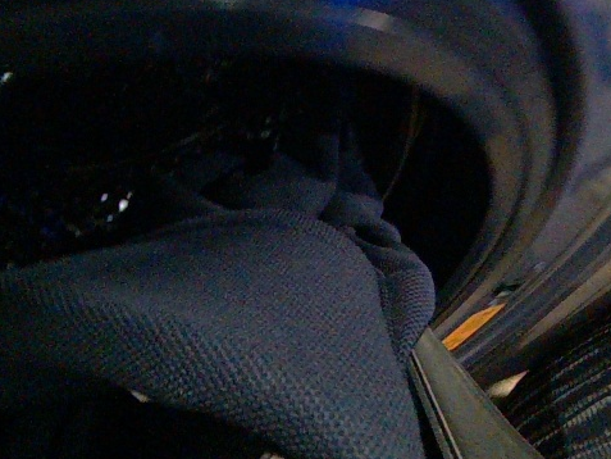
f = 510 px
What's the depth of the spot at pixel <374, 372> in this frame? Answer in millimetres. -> 68 mm.
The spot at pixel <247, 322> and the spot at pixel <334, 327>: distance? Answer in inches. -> 0.5 in.
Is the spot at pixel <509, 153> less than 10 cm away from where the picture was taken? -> No.
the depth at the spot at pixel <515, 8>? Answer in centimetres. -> 14.5 cm.
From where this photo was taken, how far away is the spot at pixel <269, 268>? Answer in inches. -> 3.0 in.
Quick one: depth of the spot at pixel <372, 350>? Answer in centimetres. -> 7.3 cm.
